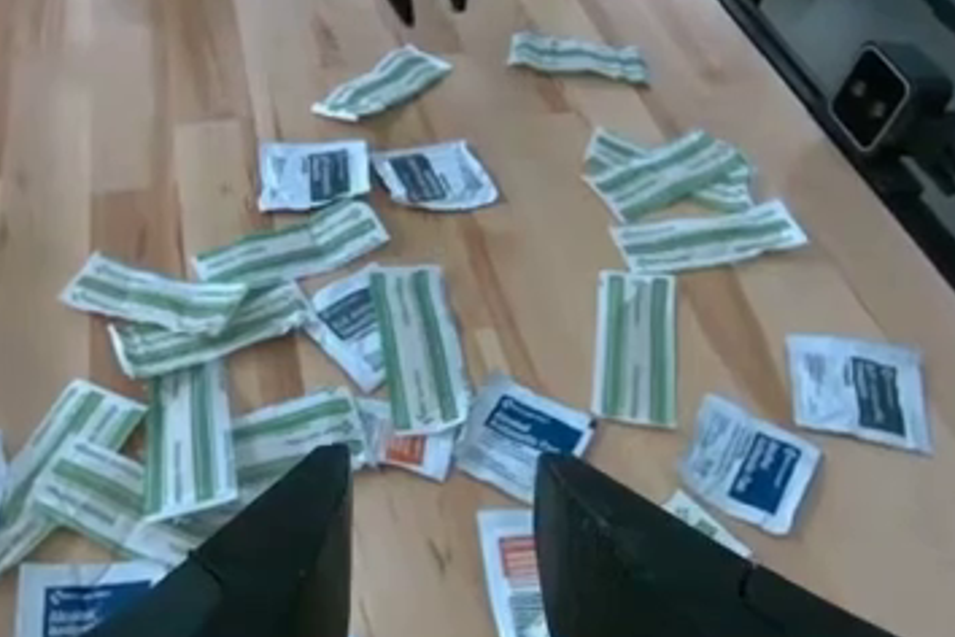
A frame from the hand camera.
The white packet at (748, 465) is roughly 0.046 meters across.
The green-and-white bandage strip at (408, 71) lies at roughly 0.503 meters from the camera.
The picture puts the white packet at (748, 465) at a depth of 0.348 meters.
